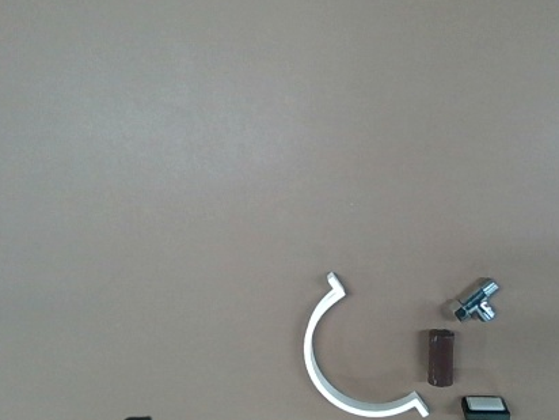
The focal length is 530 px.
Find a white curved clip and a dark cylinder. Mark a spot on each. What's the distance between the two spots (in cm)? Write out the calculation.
White curved clip: at (335, 397), depth ≈ 61.6 cm
Dark cylinder: at (441, 339), depth ≈ 60.0 cm
Offset across the image ≈ 14.0 cm
Depth offset = 61.6 - 60.0 = 1.6 cm
Straight-line distance = √(offset across the image² + depth offset²) = √(14.0² + 1.6²) = 14.1 cm
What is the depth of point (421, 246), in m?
0.610
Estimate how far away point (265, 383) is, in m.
0.640
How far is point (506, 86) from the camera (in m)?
0.583
